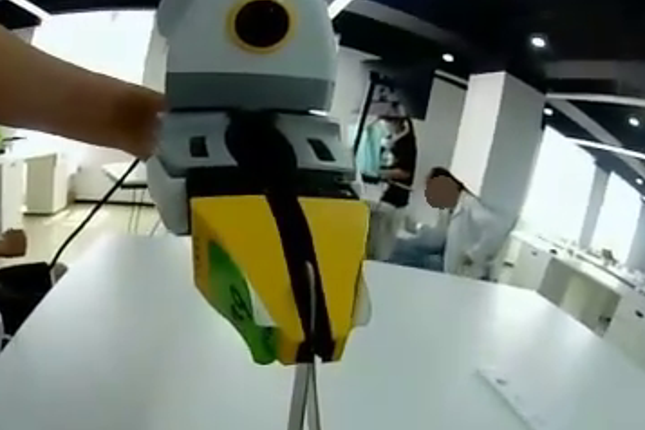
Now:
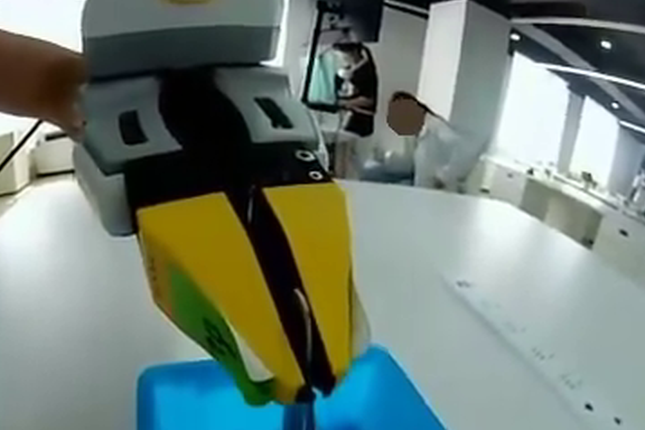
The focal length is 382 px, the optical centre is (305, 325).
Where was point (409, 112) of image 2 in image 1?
[445, 189]
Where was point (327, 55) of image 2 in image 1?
[375, 126]
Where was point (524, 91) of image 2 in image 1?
[553, 166]
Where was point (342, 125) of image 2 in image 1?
[380, 195]
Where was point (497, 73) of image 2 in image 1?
[529, 147]
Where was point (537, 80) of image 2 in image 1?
[566, 155]
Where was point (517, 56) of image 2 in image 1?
[549, 131]
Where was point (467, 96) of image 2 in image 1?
[498, 169]
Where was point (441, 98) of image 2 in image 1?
[474, 170]
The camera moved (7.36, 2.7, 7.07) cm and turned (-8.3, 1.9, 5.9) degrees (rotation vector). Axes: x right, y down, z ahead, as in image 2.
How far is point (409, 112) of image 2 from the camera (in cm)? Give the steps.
Same point in image 1: (445, 189)
Lens distortion: too large to triangulate
Estimated depth ~ 181.7 cm
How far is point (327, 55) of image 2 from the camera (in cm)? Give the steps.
Same point in image 1: (375, 126)
Lens distortion: too large to triangulate
Estimated depth ~ 149.4 cm
